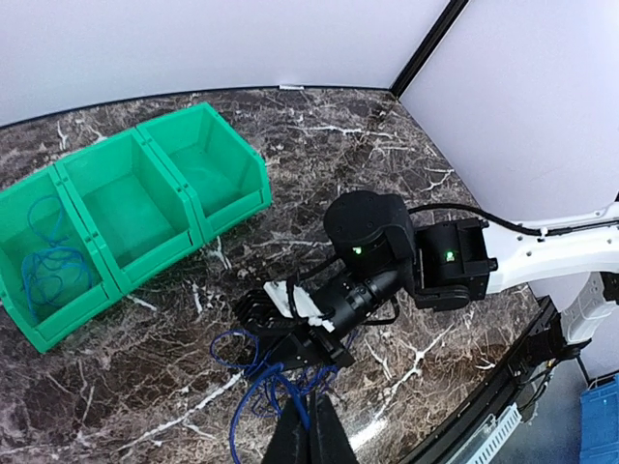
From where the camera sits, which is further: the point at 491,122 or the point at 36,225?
the point at 491,122

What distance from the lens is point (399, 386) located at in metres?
0.424

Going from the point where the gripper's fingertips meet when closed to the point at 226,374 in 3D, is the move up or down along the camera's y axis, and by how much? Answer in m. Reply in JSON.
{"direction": "down", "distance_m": 0.111}

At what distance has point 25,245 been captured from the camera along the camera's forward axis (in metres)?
0.329

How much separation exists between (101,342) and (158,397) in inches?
3.59

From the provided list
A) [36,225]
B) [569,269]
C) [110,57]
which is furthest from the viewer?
[110,57]

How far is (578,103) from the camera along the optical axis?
1.682 feet

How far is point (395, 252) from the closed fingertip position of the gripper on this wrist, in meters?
0.208

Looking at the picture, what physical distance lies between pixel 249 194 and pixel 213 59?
1.055 feet

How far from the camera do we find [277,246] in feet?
1.550

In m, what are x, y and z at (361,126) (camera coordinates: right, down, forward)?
(0.134, -0.240, 0.711)

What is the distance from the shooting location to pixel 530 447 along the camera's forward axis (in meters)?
0.429

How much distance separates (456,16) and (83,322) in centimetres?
101.5

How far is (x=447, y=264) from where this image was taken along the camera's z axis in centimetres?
28.8

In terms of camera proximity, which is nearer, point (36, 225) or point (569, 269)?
point (569, 269)

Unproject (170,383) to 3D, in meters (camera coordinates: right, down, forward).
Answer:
(-0.147, 0.169, 0.329)

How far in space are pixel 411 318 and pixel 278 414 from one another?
0.258 m

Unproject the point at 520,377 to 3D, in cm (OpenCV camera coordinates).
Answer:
(42.0, 27.6, 49.8)

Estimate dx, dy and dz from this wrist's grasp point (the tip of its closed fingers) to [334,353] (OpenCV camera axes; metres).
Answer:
(0.027, 0.055, 0.194)

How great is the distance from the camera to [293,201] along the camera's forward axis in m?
0.526

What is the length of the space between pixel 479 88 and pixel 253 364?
2.679ft

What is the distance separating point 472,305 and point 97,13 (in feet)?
2.669

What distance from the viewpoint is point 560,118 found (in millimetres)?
561

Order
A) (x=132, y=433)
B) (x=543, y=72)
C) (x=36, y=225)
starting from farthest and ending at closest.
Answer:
(x=543, y=72) → (x=36, y=225) → (x=132, y=433)

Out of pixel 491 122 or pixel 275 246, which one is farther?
pixel 491 122

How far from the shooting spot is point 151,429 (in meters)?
0.293

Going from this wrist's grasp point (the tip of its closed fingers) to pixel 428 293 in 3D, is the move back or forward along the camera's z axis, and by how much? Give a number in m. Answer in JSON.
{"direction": "forward", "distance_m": 0.198}
